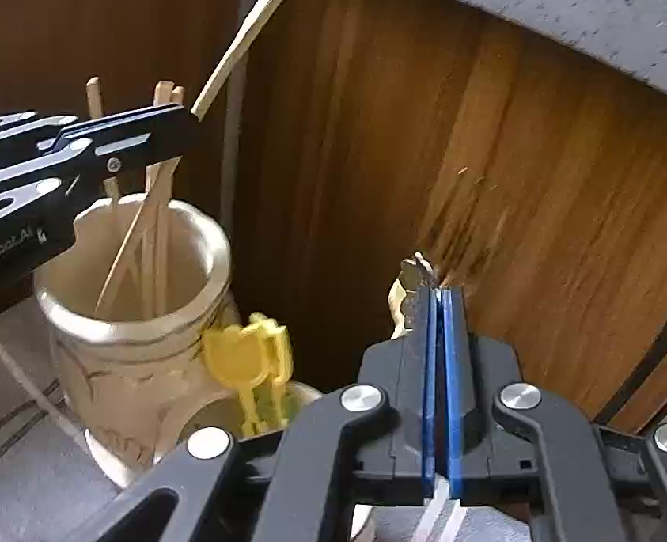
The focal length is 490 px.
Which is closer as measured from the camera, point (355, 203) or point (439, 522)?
point (439, 522)

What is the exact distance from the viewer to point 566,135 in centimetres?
24.2

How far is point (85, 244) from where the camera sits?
0.196 meters

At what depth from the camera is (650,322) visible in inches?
9.52

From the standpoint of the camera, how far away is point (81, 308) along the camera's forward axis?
0.193 metres

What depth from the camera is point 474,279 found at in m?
0.332

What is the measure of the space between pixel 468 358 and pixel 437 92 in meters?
0.246

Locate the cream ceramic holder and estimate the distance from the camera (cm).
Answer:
[139,361], 16.6 cm

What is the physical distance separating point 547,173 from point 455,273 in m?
0.108

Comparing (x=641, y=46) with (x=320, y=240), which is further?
(x=320, y=240)

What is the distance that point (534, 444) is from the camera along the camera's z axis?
7.2cm

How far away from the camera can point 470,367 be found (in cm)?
9.1

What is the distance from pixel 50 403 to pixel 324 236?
279 millimetres

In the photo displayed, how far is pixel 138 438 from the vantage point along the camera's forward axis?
17.9 cm

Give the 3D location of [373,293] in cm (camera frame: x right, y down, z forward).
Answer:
(3.4, 1.9, 42.1)

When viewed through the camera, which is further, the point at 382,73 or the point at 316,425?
the point at 382,73

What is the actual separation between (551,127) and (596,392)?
18.0 cm

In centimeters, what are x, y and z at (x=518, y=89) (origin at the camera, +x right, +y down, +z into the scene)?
(10.6, -10.4, 25.2)
